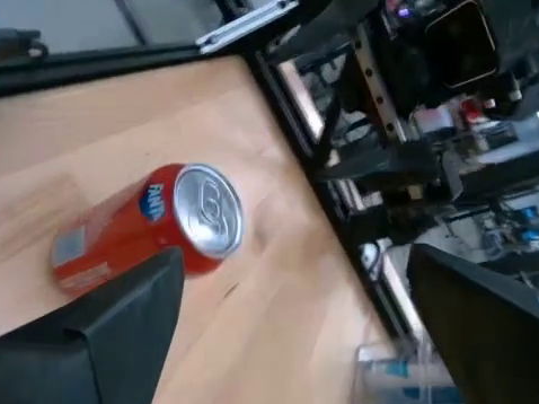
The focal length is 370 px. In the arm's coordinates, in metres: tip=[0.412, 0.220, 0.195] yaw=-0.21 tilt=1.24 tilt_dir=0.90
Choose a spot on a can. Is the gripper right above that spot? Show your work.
Can: at (178, 210)
Going straight down, the gripper lands at: (6, 365)
Offset right in the image ≈ 0.007 m
Offset up in the image ≈ 0.055 m
Image right, in the arm's axes = (cos(yaw), sin(yaw)) = (cos(-0.21), sin(-0.21)) = (0.978, -0.208)
Image up, in the arm's axes = (-sin(yaw), cos(yaw)) = (0.208, 0.978)
Move = offset right * image right + offset up * image up = 0.007 * (0.978, -0.208) + 0.055 * (0.208, 0.978) = (0.018, 0.052) m
Target = tip + move = (0.412, 0.220) + (0.018, 0.052) = (0.430, 0.272) m
Length of the move = sqrt(0.018^2 + 0.052^2) = 0.055 m
Lined up (within 0.02 m)? 0.055 >= 0.02, so no
